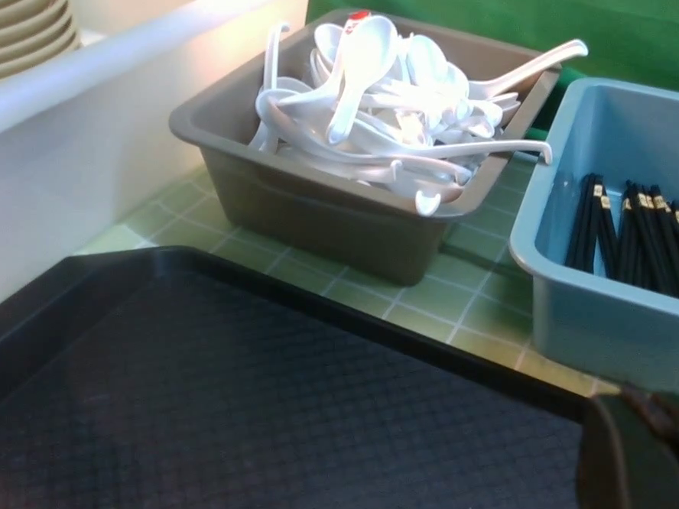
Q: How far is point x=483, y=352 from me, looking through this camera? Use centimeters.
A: 46.1 cm
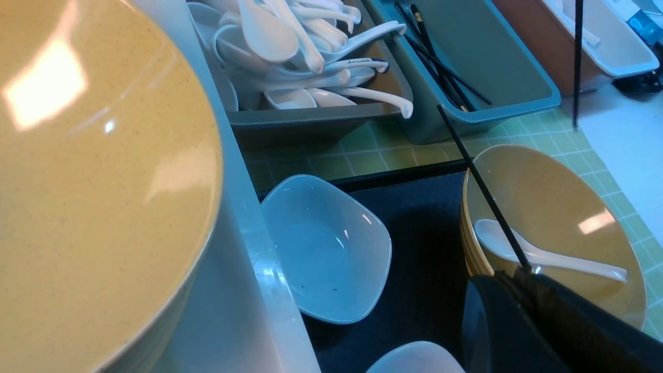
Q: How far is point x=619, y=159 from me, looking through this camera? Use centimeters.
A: 80.8 cm
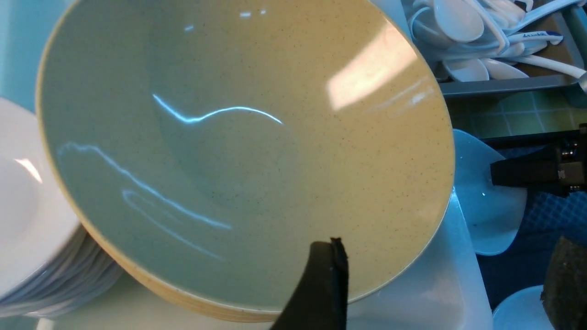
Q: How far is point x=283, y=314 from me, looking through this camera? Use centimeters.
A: 8.4 cm
